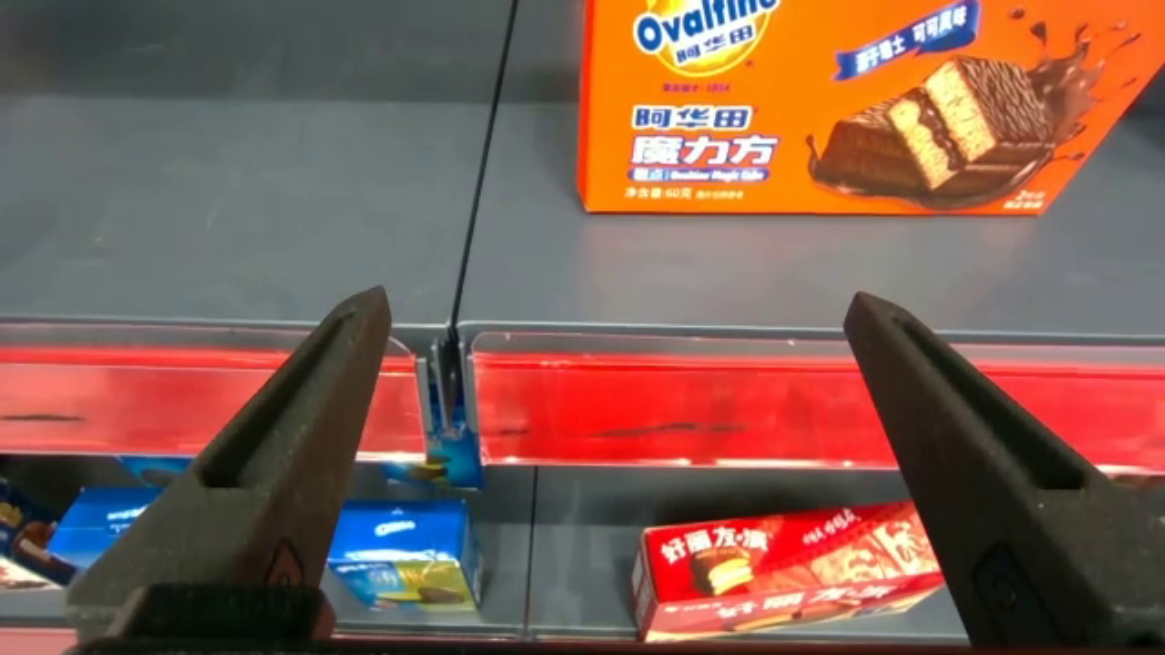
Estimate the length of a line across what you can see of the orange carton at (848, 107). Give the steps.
True span ≈ 18.7 cm
Edges: (581, 107), (1125, 107)
Apparent span = 1125 - 581 = 544 px
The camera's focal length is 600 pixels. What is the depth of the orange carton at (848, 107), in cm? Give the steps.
Distance = focal length · true span / apparent span = 600 · 18.7 / 544 = 20.6 cm
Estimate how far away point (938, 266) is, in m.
0.22
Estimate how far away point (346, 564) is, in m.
0.45
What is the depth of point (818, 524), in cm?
48.1
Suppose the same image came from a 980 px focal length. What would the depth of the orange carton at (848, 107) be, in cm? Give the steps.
Distance = focal length · true span / apparent span = 980 · 18.7 / 544 = 33.7 cm
